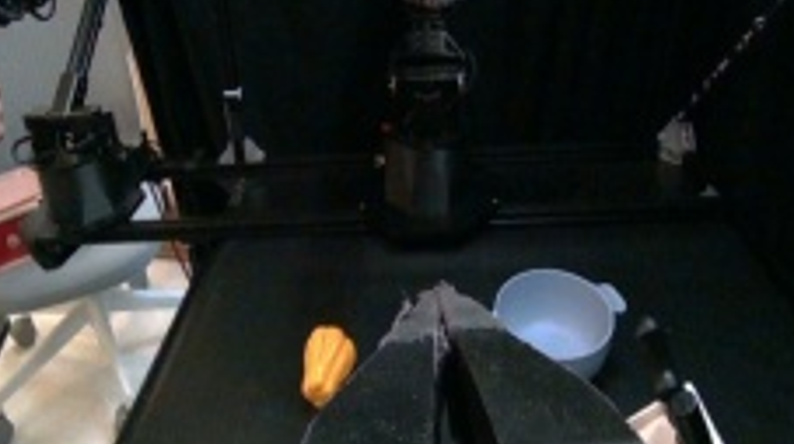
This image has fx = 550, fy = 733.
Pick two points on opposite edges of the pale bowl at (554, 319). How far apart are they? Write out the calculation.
Physical size ≈ 11.9 cm
Edges: (505, 285), (611, 338)
Size in the image = √((611 - 505)² + (338 - 285)²) = 119 px
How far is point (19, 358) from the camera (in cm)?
156.1
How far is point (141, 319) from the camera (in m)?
1.674
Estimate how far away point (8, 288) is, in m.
1.193
